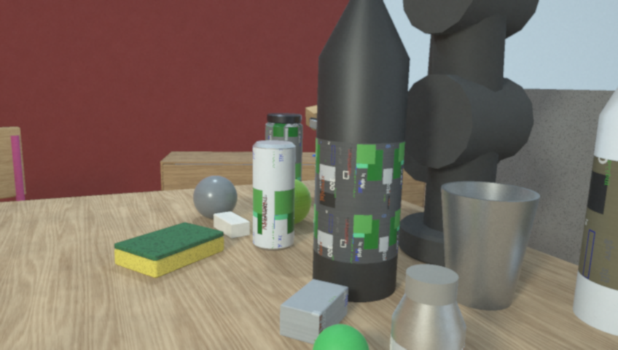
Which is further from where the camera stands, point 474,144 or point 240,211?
point 240,211

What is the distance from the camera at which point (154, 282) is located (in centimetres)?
49.4

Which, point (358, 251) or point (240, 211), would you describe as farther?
point (240, 211)

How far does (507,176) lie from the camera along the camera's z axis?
104.3cm

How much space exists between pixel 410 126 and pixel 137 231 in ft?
1.30

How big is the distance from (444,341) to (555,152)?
2.613 feet

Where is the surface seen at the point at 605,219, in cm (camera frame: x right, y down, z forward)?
(25.5, 3.8, 40.7)

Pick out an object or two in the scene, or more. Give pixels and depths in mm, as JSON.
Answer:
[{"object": "can", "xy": [273, 195], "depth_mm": 578}, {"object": "ball", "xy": [214, 196], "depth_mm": 691}, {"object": "box", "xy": [313, 310], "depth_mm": 382}, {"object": "cup", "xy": [487, 239], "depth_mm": 429}]

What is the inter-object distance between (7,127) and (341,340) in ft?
5.91

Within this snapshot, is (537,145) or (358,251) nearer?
(358,251)

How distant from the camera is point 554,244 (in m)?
0.95

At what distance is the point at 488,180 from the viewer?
0.56 metres

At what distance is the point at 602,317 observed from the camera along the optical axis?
16.38 inches

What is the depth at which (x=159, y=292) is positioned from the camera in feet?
1.54

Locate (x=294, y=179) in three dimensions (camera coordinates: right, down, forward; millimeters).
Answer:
(-19, 6, 594)

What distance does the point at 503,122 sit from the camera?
53.5 centimetres

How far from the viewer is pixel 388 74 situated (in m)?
0.42

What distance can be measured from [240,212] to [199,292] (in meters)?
0.30
